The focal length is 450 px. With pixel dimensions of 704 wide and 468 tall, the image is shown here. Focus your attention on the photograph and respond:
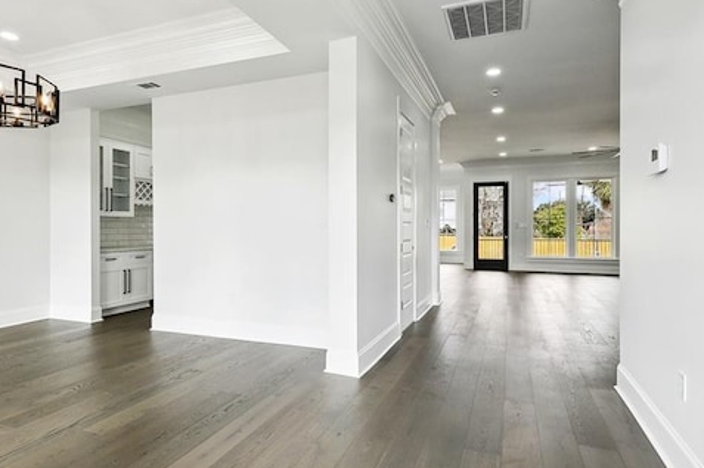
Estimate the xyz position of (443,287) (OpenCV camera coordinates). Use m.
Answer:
(1.72, 1.00, 8.70)

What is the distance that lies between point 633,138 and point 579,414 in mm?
1656

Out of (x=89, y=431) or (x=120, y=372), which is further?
(x=120, y=372)

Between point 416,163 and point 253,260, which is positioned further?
point 416,163

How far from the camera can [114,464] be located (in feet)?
6.87

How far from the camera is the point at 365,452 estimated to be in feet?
7.41

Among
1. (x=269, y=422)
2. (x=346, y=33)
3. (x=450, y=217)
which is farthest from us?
(x=450, y=217)

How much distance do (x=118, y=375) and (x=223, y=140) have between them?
93.4 inches

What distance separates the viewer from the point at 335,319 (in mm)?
3457

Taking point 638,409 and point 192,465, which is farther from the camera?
point 638,409

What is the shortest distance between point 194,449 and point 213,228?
2668 mm

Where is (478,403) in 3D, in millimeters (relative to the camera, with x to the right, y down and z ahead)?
(785, 1056, 2889)

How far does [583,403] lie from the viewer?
2.89 m

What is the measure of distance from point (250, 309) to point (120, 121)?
3.42 meters

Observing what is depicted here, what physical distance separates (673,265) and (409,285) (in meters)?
3.17

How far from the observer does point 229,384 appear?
3.18 metres

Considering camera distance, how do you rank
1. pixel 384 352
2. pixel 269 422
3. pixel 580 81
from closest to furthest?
pixel 269 422 → pixel 384 352 → pixel 580 81

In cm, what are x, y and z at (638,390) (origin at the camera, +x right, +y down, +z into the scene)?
(162, 89, 268)

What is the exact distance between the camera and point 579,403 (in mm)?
2889

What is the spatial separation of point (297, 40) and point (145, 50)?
5.56 feet

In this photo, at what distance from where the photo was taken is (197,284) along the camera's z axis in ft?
15.3

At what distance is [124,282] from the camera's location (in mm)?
5794

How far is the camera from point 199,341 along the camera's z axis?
4320 mm
